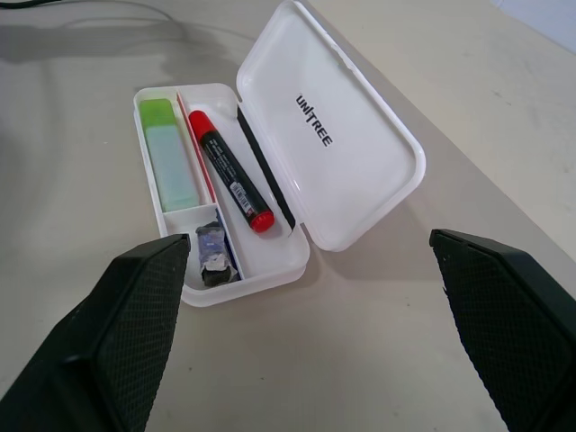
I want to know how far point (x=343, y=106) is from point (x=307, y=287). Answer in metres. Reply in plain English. distance from point (x=343, y=106) to point (x=307, y=287) is roughly 0.125 m
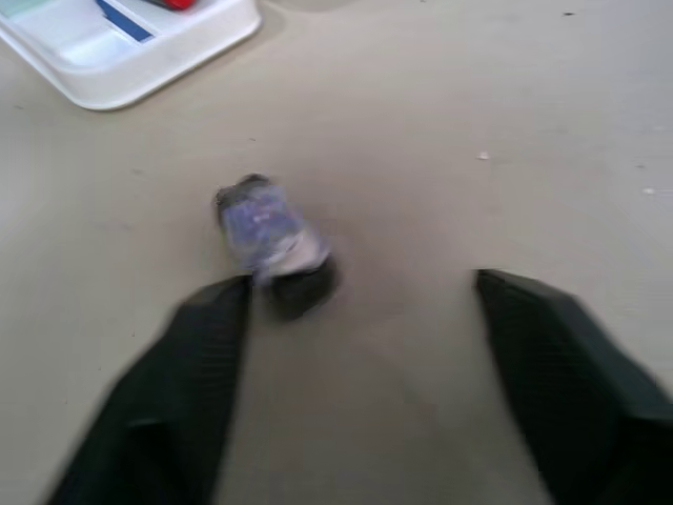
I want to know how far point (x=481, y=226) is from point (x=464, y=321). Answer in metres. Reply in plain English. distance from point (x=481, y=226) to point (x=464, y=321) is roughly 0.029 m
